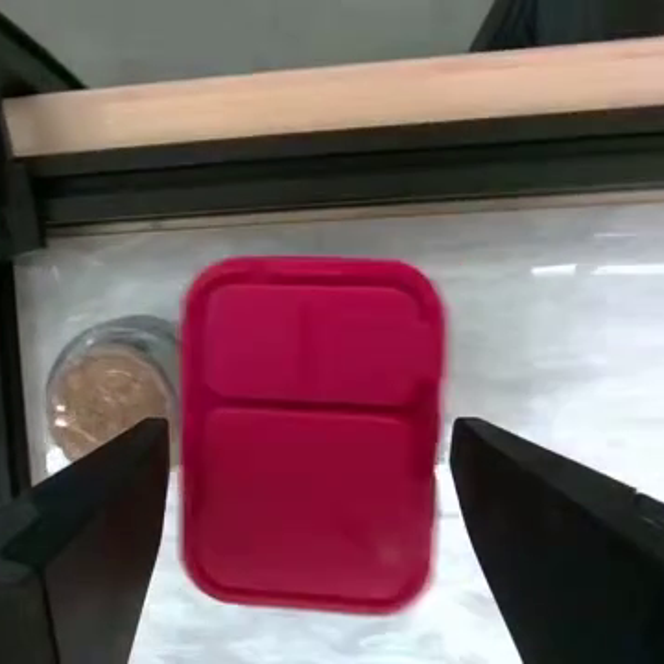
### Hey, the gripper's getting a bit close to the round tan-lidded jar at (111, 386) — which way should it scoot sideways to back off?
Right.

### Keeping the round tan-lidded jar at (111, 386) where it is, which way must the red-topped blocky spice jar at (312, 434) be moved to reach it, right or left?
Left.

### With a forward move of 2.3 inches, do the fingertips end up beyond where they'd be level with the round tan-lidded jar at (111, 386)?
Yes.

